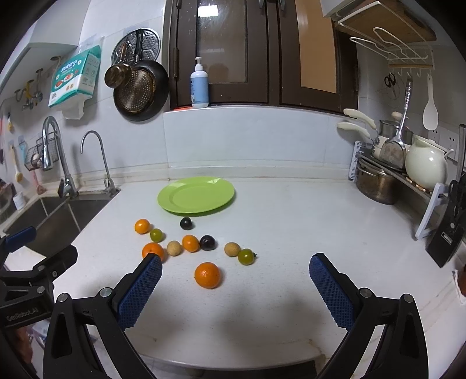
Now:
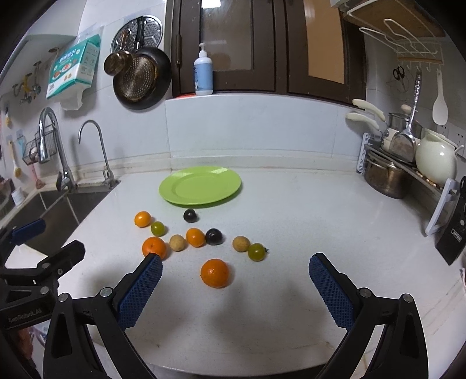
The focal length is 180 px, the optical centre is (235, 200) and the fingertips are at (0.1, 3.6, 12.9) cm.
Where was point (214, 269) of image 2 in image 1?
[206, 271]
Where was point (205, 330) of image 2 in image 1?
[198, 326]
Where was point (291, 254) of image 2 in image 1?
[278, 259]
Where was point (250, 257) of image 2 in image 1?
[240, 261]
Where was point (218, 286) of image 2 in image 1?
[210, 287]
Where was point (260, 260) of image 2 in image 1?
[249, 264]
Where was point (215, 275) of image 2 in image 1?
[207, 276]
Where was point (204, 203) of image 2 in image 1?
[200, 211]
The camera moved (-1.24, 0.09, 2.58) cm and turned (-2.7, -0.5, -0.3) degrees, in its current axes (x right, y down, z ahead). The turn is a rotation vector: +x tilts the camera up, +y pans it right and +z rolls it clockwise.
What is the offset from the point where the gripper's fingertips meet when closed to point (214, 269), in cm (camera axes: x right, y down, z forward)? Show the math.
Same point in image 1: (206, 271)
Lens distortion: small
Without the rotation = (206, 271) rotated by (2.7, 0.5, 0.3) degrees = (208, 261)
Parallax in y = 261 − 269 = -8 px, too small to triangulate
Depth ≈ 21.7 cm
Right of the camera ≈ -2.7 cm
Down from the camera ≈ 8.8 cm
From the fingertips = (right, down, depth) − fingertips = (-2.7, 8.8, 21.7) − (0.1, 3.6, 12.9) = (-2.8, 5.2, 8.8) cm
Would the fingertips close on that exact spot? no
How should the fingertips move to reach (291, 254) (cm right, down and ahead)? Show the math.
Same point in image 1: (278, 259)
Lens distortion: too large to triangulate
Depth ≈ 27.9 cm
Right of the camera ≈ 9.3 cm
Down from the camera ≈ 9.1 cm
From the fingertips = (right, down, depth) − fingertips = (9.3, 9.1, 27.9) − (0.1, 3.6, 12.9) = (9.2, 5.5, 15.0) cm
Would the fingertips close on that exact spot? no
